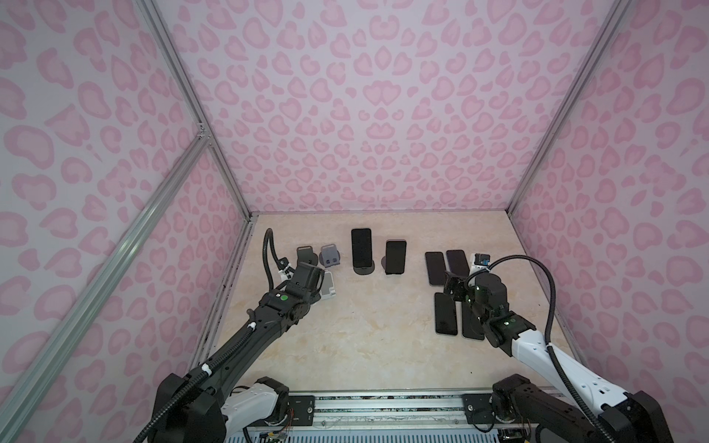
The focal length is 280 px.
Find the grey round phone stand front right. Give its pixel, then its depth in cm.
(329, 256), 102.8 cm
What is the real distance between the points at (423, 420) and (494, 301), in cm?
38.9
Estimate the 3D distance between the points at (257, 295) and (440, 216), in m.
0.808
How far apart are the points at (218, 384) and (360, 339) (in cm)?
51.1
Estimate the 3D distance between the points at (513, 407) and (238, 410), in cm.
59.5
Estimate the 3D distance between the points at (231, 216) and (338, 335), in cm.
67.5
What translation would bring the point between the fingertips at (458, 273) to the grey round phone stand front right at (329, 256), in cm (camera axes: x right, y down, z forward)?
-42.1, -4.0, 17.5
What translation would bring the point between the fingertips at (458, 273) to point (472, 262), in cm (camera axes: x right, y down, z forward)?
0.3, -4.3, -10.4
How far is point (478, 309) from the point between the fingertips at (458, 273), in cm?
18.8
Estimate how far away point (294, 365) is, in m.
0.826
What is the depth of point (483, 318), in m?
0.665
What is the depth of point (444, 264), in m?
1.047
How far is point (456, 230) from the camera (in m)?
1.183
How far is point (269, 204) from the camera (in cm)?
122.7
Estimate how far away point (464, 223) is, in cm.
119.9
